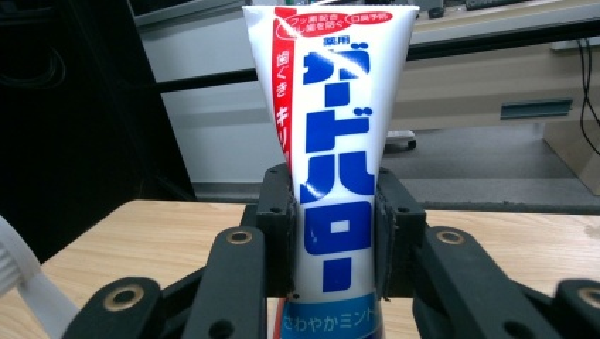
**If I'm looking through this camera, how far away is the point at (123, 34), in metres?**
1.195 metres.

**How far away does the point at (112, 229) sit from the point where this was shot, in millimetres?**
501 millimetres.

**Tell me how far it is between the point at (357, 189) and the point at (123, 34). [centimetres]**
142.0 centimetres.

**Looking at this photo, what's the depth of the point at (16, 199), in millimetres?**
1084 millimetres.

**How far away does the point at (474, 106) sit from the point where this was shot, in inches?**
45.2 inches.

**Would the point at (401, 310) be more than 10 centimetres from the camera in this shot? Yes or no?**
Yes.

